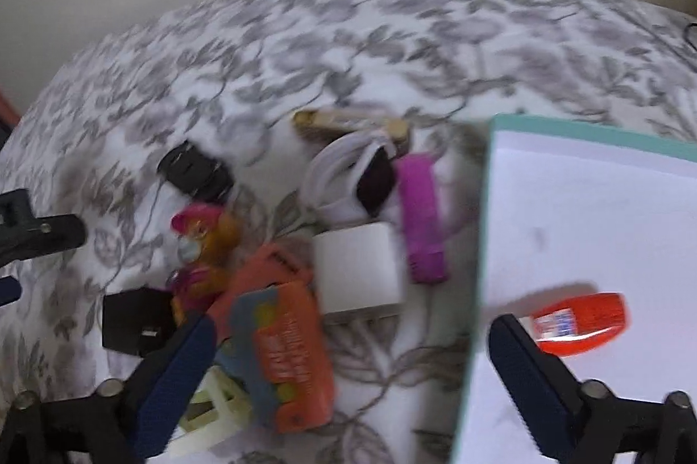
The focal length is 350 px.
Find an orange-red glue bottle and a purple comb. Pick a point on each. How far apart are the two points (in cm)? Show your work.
Orange-red glue bottle: at (584, 321), depth ≈ 12.9 cm
Purple comb: at (422, 217), depth ≈ 19.1 cm
Offset in the image plane ≈ 8.3 cm
Depth offset = 19.1 − 12.9 = 6.2 cm
Distance = √(offset in the image plane² + depth offset²) = √(8.3² + 6.2²) = 10.4 cm
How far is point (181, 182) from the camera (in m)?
0.22
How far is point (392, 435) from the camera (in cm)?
14.6
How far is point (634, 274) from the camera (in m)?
0.15
